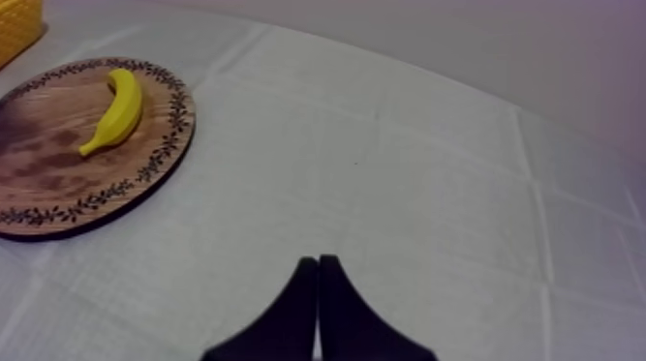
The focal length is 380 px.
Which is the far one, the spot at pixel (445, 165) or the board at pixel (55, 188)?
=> spot at pixel (445, 165)
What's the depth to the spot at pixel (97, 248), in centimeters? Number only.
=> 26.6
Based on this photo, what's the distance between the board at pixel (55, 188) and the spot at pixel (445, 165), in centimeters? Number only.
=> 42.4
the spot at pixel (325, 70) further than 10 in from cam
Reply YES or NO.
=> YES
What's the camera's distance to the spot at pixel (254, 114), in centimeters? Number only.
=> 43.0
